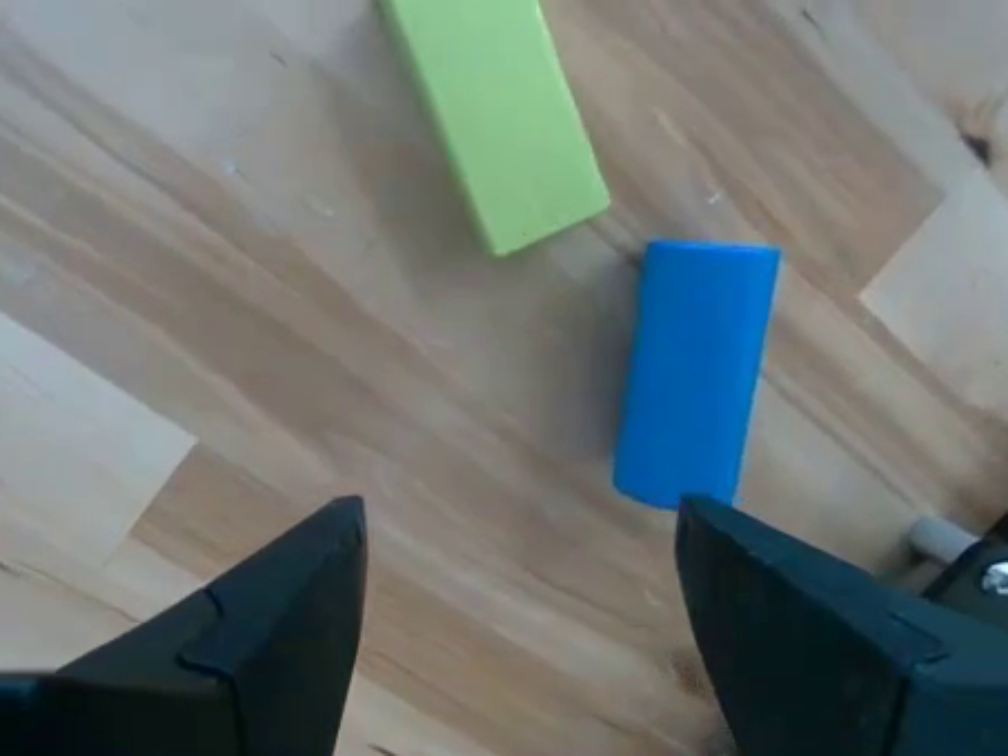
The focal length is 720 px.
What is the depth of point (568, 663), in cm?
20.8
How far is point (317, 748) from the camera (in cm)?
8.2
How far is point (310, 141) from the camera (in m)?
0.162
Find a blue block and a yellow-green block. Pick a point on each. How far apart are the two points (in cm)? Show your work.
Blue block: pixel (706, 281), depth ≈ 15.8 cm
Yellow-green block: pixel (479, 52), depth ≈ 14.5 cm
Offset in the image plane ≈ 6.7 cm
Depth offset = 15.8 − 14.5 = 1.3 cm
Straight-line distance = √(offset in the image plane² + depth offset²) = √(6.7² + 1.3²) = 6.8 cm
